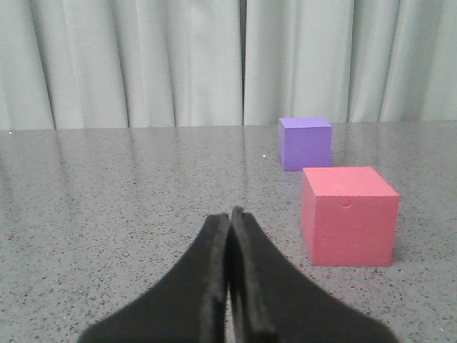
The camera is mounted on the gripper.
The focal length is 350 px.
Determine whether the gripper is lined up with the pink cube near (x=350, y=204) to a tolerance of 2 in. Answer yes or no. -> No.
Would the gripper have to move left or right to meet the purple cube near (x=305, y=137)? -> right
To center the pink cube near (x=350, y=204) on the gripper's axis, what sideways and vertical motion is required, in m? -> 0.091 to the right, 0.051 down
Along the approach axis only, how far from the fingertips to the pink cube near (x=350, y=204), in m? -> 0.132
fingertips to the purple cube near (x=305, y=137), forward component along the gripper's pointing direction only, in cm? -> 33.5
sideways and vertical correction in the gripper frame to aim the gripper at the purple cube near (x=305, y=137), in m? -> 0.103 to the right, 0.063 down
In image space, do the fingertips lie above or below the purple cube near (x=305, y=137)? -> Below.
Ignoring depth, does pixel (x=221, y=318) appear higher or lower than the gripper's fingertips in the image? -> Lower.
